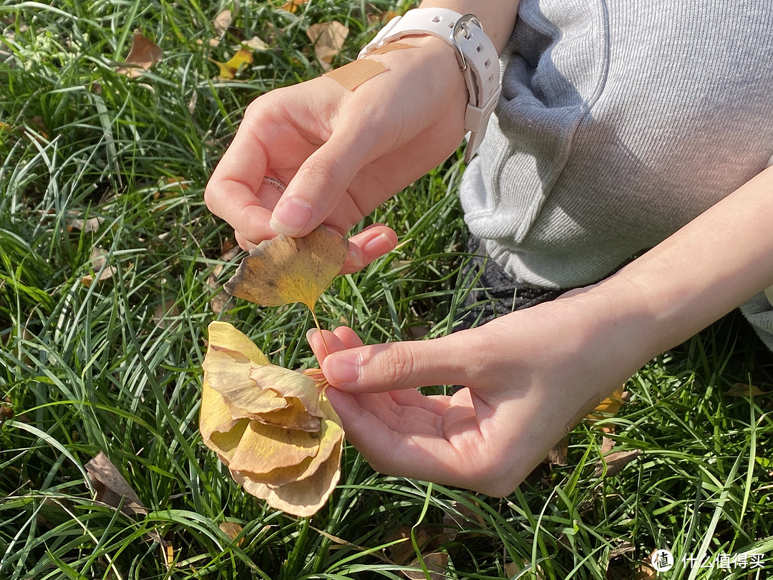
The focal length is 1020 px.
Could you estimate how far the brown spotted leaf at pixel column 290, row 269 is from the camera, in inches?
That's 14.4 inches.
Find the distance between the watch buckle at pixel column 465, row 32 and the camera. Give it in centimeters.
44.4 centimeters, roughly.
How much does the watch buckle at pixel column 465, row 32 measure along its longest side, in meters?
Roughly 0.023 meters.
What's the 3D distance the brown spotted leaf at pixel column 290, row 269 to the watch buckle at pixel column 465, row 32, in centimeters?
14.7 centimeters or so.
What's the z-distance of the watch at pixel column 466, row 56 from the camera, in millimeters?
I'd say 442 millimeters.
